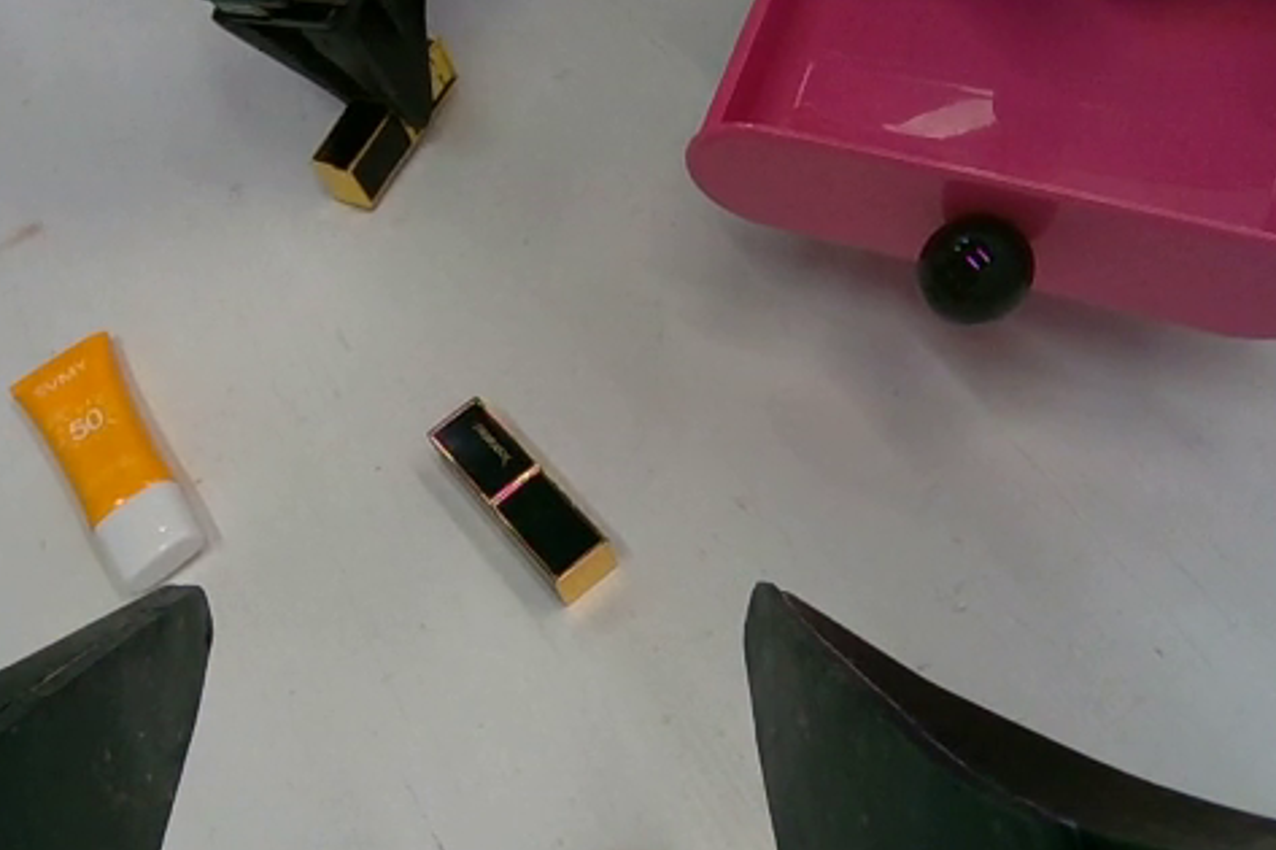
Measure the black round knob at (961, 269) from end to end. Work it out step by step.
Actual size ~ 2.8 cm
Edges: (921, 269), (1031, 269)
Size in the image = 1031 - 921 = 110 px
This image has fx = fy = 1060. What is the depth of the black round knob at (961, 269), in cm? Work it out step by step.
Distance = focal length * actual size / size in the image = 1060 * 2.8 / 110 = 27.0 cm
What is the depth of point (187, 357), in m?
0.43
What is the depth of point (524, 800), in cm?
33.1
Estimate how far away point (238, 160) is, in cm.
47.4
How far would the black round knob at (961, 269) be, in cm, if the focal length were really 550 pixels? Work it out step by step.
Distance = focal length * actual size / size in the image = 550 * 2.8 / 110 = 14.0 cm
